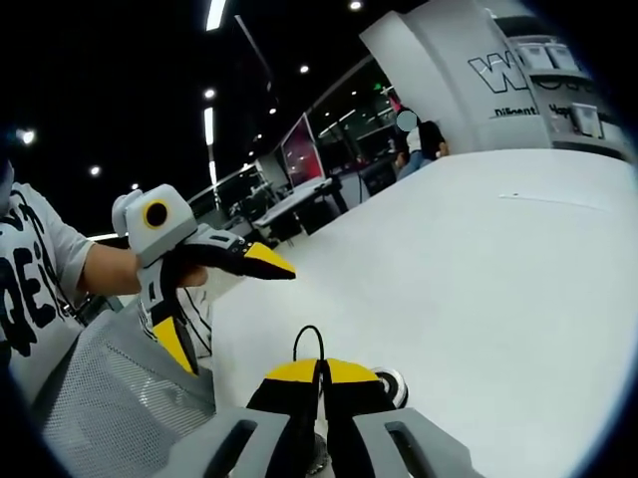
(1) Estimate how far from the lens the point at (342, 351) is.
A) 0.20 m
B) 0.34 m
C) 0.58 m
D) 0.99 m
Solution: A
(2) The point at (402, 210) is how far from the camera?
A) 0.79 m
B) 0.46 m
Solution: B
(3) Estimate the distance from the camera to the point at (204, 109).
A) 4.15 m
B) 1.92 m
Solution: B
